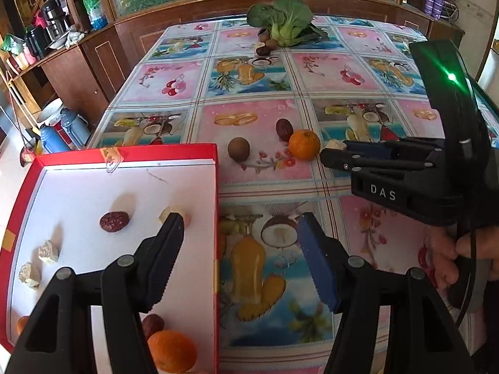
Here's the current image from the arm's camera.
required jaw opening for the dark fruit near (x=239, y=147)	2.2 cm.
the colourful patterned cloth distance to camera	32.2 cm.
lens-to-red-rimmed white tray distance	20.5 cm.
